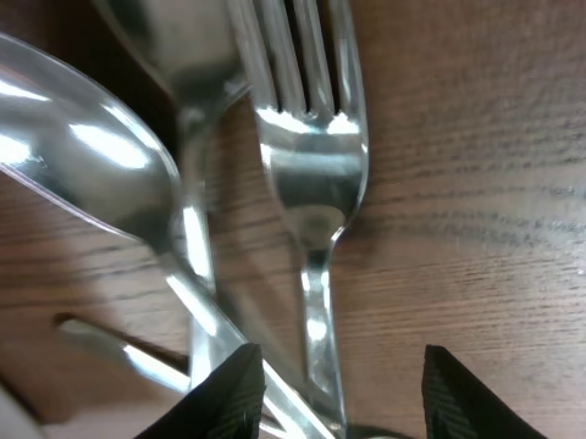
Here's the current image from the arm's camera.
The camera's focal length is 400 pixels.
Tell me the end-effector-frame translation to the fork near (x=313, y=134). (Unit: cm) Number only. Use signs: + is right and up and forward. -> (-0.6, 5.0, 2.1)
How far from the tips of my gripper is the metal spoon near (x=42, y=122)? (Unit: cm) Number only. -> 8.8
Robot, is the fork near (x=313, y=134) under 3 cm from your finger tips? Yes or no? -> no
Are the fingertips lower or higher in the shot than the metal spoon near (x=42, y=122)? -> lower
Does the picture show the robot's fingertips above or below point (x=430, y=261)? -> below
